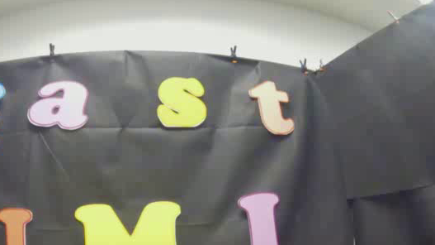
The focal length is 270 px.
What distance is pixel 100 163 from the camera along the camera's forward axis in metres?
0.901

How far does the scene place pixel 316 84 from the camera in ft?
4.719

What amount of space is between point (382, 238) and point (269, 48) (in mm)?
1317

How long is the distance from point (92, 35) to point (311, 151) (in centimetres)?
131.1

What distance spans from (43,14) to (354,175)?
6.597 ft

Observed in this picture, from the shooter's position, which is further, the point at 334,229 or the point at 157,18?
the point at 157,18

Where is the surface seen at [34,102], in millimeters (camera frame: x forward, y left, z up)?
(941, 753, 152)

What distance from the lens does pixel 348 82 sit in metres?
1.253

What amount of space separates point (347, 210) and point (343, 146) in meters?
0.349

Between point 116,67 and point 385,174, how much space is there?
4.286 ft

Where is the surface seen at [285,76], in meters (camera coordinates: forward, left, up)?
(1.446, -0.380, 0.310)

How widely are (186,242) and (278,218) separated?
0.401 m

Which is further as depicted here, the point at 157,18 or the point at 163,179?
the point at 157,18

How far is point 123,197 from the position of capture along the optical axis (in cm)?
86.8

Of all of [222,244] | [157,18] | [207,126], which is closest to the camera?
[222,244]

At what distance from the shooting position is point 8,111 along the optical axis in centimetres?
87.6

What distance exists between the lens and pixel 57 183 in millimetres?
805

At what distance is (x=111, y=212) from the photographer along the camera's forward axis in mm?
817

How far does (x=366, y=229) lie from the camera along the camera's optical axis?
39.16 inches

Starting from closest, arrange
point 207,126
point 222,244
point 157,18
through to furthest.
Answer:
point 222,244 < point 207,126 < point 157,18

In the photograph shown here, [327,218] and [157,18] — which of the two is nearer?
[327,218]

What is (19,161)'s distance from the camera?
2.596 ft

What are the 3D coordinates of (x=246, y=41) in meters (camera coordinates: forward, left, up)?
(1.557, -0.191, 0.581)
